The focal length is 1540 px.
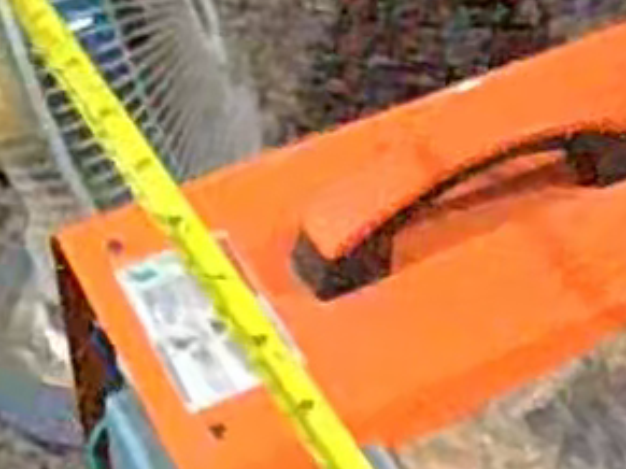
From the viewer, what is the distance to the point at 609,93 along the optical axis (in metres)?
0.826

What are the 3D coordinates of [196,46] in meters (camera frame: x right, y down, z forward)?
(-0.076, -0.123, 1.002)

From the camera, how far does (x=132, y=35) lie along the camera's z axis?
920 millimetres

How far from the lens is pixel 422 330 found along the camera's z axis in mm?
727

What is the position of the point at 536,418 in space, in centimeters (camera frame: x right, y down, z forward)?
(6.4, 5.3, 44.5)

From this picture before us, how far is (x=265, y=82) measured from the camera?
156.8cm

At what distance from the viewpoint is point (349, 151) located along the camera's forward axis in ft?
2.548

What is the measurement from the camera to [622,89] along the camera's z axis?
829 millimetres

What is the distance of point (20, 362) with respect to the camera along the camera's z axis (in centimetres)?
136.4

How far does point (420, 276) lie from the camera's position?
2.426 ft

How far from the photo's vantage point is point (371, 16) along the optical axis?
5.280 ft
